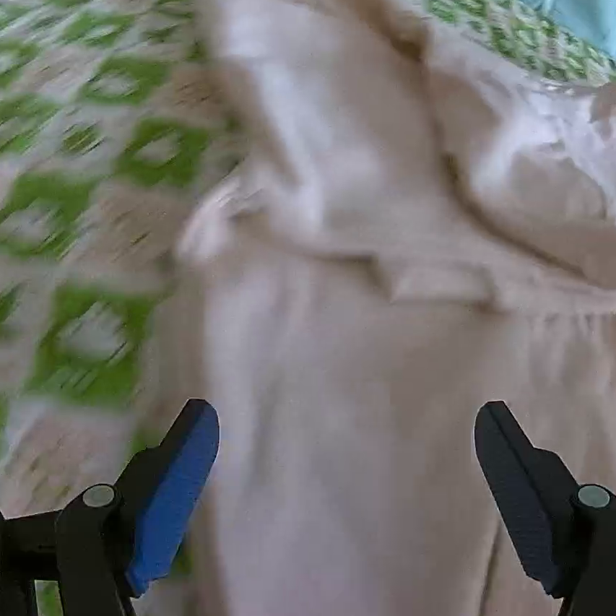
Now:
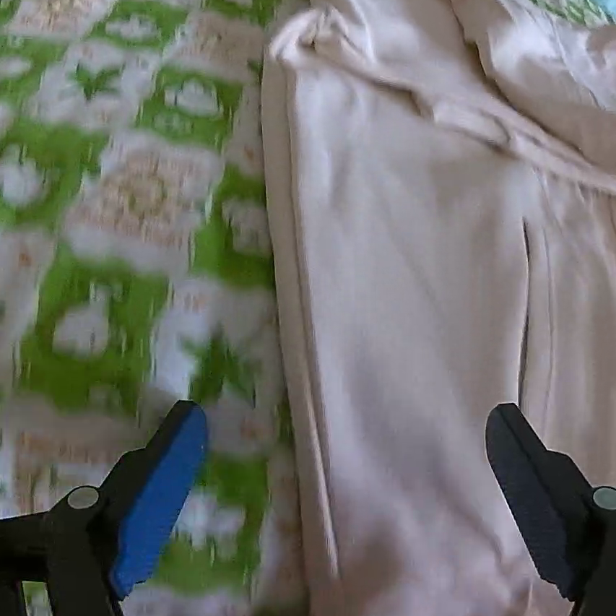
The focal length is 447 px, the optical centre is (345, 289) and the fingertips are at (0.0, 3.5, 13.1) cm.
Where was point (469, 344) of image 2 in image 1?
[414, 603]
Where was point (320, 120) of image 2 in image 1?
[239, 349]
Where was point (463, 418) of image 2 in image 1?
out of view
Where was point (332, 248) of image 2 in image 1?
[253, 533]
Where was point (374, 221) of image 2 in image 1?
[308, 481]
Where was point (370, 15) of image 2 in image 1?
[318, 154]
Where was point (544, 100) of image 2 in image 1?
[539, 225]
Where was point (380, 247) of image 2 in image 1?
[315, 517]
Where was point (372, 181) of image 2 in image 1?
[309, 419]
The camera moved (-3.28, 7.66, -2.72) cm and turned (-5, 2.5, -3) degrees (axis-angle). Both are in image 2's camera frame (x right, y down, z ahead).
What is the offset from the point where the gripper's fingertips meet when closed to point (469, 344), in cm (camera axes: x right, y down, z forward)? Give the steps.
Same point in image 1: (414, 603)
Lens distortion: too large to triangulate
Depth ≈ 16.3 cm
Right of the camera = (x - centre x) · depth / focal length = (469 - 345) · 16.3 / 447 = 4.5 cm
Down from the camera = (y - centre y) · depth / focal length = (344 - 289) · 16.3 / 447 = 2.0 cm
From the fingertips = (right, down, depth) - fingertips = (4.5, 2.0, 16.3) - (0.0, 3.5, 13.1) = (4.5, -1.5, 3.2) cm
Between the fingers? no
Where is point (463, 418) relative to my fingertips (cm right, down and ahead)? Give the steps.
Same point in image 1: out of view, so can't triangulate
Depth ≈ 14.8 cm
Right of the camera ≈ 4.1 cm
Down from the camera ≈ 4.5 cm
From the fingertips = (right, down, depth) - fingertips = (4.1, 4.5, 14.8) - (0.0, 3.5, 13.1) = (4.1, 1.0, 1.7) cm
Between the fingers? maybe
